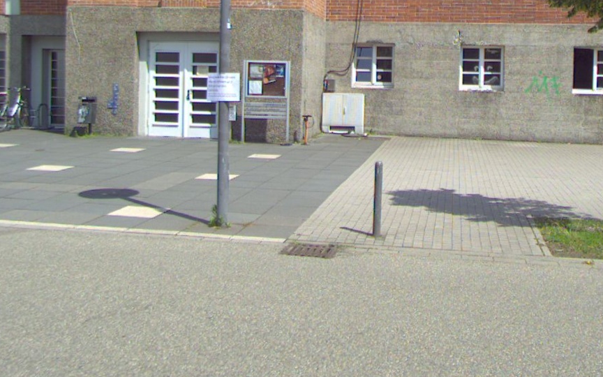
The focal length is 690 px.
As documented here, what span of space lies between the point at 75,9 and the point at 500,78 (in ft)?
36.4

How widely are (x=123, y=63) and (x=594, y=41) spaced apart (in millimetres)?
12096

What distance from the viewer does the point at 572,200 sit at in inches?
370

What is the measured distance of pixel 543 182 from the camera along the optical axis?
1089cm

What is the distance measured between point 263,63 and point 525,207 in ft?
27.7

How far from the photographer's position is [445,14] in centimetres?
1803

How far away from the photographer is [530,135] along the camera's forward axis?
18.0 m

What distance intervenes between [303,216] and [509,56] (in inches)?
458

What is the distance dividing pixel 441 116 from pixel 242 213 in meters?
11.3

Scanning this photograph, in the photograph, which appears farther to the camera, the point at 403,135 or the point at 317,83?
the point at 317,83

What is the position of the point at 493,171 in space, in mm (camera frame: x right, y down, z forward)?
(3320, -281, 11759)

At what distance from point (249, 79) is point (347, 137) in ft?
9.22

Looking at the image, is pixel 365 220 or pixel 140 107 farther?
pixel 140 107

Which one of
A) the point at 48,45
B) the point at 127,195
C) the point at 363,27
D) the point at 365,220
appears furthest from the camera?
the point at 48,45

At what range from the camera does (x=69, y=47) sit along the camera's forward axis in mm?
17341

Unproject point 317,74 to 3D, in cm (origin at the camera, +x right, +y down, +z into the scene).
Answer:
(47, -302, 1875)

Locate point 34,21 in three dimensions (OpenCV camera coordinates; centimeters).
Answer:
(-757, -456, 1969)

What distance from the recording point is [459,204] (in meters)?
8.99

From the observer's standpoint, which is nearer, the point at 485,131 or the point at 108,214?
the point at 108,214

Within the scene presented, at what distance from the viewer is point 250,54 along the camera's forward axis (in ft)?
53.5

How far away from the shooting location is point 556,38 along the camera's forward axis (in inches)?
690

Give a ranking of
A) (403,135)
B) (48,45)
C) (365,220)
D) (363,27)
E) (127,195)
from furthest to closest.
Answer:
(48,45) → (363,27) → (403,135) → (127,195) → (365,220)

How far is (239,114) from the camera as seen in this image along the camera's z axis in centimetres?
1602
